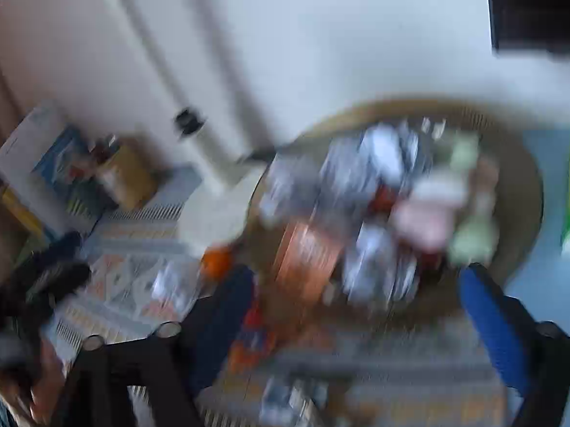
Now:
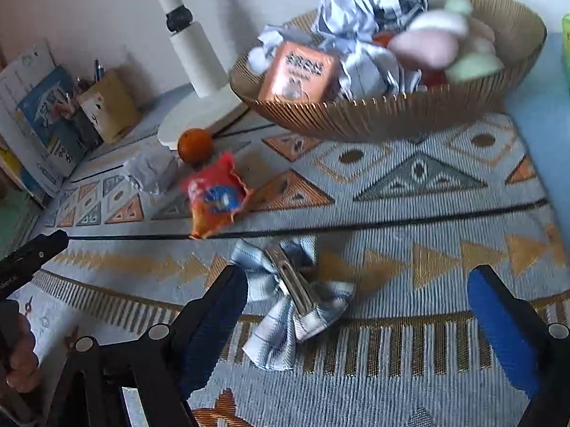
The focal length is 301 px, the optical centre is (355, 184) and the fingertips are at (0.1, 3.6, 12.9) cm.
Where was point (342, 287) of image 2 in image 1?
[344, 421]
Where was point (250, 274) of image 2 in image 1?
[280, 409]
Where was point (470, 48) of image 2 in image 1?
[470, 210]
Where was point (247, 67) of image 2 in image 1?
[259, 217]
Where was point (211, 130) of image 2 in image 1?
[231, 247]
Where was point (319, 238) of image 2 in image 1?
[330, 385]
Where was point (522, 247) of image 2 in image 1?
[472, 406]
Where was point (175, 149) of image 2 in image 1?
[198, 256]
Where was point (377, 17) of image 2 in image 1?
[381, 182]
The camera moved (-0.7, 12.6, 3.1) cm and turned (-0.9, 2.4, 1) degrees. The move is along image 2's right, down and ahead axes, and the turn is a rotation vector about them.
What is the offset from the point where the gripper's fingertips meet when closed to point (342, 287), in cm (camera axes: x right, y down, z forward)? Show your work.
Match in image 1: (344, 421)
Lens distortion: too large to triangulate
Depth by eye ~ 14.8 cm
Right of the camera ~ -0.7 cm
Down from the camera ~ 5.3 cm
From the fingertips = (right, down, depth) - fingertips = (-0.7, 5.3, 14.8) - (0.1, 3.6, 12.9) = (-0.8, 1.7, 1.9) cm
Between the fingers? no
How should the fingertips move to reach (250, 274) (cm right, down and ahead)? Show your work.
Match in image 1: (280, 409)
Lens distortion: too large to triangulate
Depth by eye ~ 16.3 cm
Right of the camera ~ -6.2 cm
Down from the camera ~ 5.3 cm
From the fingertips = (right, down, depth) - fingertips = (-6.2, 5.3, 16.3) - (0.1, 3.6, 12.9) = (-6.3, 1.7, 3.4) cm
Between the fingers? no
